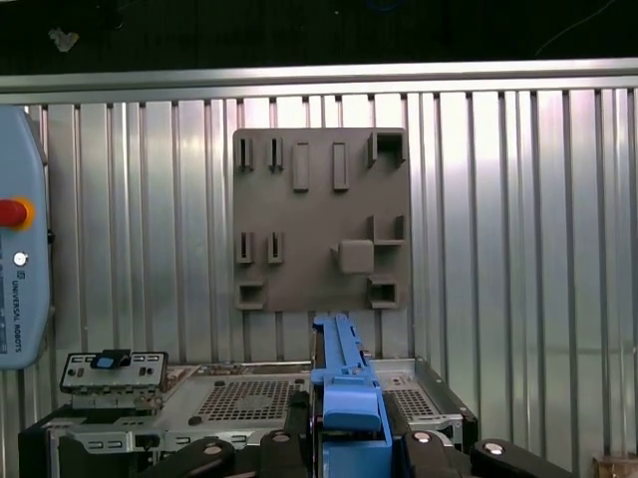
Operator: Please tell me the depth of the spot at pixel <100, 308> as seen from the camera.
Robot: ~0.48 m
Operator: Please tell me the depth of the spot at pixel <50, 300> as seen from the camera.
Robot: ~0.44 m
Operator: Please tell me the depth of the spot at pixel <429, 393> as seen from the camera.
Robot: ~0.39 m
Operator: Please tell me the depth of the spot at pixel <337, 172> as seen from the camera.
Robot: ~0.46 m
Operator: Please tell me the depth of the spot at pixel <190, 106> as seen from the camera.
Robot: ~0.47 m
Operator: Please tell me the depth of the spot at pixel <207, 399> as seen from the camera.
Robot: ~0.36 m
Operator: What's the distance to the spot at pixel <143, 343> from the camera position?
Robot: ~0.48 m
